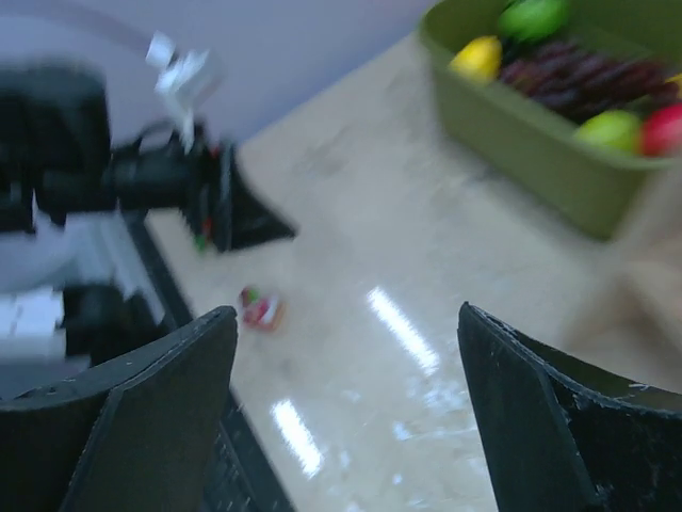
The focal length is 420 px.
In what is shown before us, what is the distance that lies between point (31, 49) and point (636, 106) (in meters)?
0.75

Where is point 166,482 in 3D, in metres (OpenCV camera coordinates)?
(-0.041, 0.049, 0.092)

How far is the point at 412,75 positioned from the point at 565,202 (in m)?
0.38

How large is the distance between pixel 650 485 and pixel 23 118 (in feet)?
1.18

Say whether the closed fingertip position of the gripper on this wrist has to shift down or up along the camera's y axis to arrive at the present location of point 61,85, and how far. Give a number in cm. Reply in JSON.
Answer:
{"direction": "up", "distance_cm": 13.6}

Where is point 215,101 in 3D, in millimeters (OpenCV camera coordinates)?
(-221, -265, 688)

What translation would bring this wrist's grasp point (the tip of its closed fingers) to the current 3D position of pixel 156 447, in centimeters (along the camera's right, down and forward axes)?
(-3.9, 2.1, -6.3)

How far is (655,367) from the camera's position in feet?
1.43

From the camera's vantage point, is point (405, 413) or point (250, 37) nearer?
point (405, 413)

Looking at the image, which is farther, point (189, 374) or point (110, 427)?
point (189, 374)

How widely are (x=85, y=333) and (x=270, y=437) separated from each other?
23.4 centimetres

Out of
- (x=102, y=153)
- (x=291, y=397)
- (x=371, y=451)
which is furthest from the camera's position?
(x=291, y=397)

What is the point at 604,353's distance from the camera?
17.84 inches

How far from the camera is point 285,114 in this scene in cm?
77.4

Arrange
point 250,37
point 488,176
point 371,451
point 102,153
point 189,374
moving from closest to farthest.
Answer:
point 189,374
point 102,153
point 371,451
point 488,176
point 250,37

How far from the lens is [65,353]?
44.9 centimetres

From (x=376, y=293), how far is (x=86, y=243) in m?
0.51

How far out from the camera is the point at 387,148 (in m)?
0.66

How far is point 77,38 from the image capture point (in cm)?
53.1

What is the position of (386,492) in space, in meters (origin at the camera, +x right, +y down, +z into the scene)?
(0.038, 0.241, 0.436)

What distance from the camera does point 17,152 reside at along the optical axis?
287 millimetres

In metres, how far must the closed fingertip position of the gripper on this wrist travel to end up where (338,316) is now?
0.40

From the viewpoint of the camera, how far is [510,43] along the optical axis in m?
0.60

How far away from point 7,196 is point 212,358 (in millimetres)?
280

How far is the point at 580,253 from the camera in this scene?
51.3 centimetres

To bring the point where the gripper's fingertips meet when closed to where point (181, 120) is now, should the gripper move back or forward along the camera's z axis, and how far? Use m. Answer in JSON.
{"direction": "forward", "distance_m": 0.190}

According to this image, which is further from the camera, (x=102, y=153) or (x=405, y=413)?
(x=405, y=413)
